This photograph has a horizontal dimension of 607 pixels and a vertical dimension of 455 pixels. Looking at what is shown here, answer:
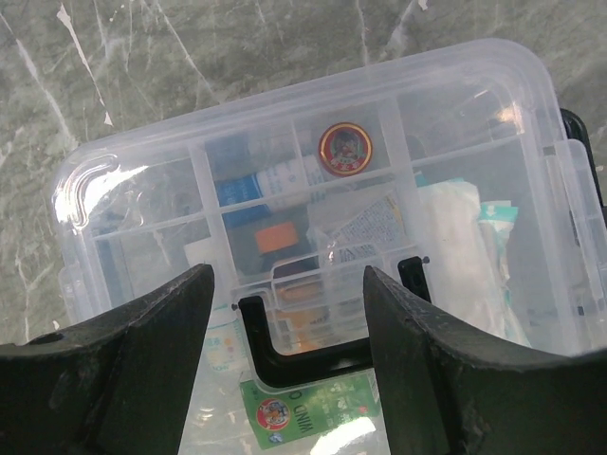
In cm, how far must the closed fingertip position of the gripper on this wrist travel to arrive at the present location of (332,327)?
2.7

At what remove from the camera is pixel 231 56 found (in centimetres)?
28.1

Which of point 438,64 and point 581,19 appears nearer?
point 438,64

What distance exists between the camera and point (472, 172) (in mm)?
166

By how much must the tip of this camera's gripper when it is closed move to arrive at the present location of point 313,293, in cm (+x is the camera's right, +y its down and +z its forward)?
(0.4, 0.9, 1.1)

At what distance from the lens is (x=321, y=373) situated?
0.513 feet

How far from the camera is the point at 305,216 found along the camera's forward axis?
16.7 centimetres

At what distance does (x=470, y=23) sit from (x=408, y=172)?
7.72 inches

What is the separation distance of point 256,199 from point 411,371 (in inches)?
4.04

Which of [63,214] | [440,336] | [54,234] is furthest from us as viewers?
[54,234]

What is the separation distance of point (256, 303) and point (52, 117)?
0.242m

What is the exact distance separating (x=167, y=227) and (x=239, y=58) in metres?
0.177

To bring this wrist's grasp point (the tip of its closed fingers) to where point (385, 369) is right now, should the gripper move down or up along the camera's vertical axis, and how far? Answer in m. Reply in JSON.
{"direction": "down", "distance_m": 0.023}

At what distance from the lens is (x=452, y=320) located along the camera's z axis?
0.295 feet

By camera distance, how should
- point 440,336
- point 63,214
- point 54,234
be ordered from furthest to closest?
point 54,234 > point 63,214 > point 440,336

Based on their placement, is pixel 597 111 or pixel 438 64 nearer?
pixel 438 64

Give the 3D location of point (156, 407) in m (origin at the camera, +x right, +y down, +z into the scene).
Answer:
(-0.037, 0.045, 0.094)

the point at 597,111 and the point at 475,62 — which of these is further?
the point at 597,111

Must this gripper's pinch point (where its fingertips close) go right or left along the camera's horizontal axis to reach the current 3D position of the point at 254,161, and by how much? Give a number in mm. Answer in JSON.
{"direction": "left", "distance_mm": 22}

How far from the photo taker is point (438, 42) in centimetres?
28.4

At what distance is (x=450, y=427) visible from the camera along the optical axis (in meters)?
0.066

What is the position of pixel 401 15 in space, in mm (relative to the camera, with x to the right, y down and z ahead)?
(76, -165, 283)

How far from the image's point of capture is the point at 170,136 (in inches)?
6.20

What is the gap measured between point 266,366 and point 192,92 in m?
0.217

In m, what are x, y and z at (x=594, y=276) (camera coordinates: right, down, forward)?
(0.128, 0.020, 0.160)

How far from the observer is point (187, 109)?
0.926ft
